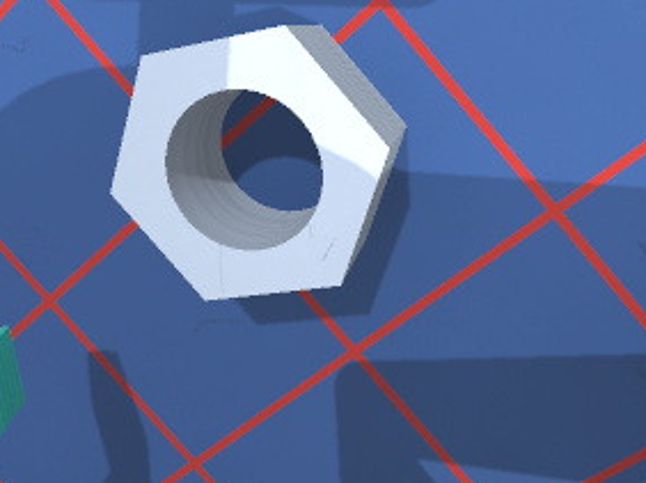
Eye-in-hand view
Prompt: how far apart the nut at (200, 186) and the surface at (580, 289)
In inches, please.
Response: 2.6 inches

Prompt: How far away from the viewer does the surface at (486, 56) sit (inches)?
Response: 3.8 inches

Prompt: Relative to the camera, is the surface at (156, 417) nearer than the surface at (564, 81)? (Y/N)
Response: N

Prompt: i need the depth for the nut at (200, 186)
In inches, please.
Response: 4.1 inches

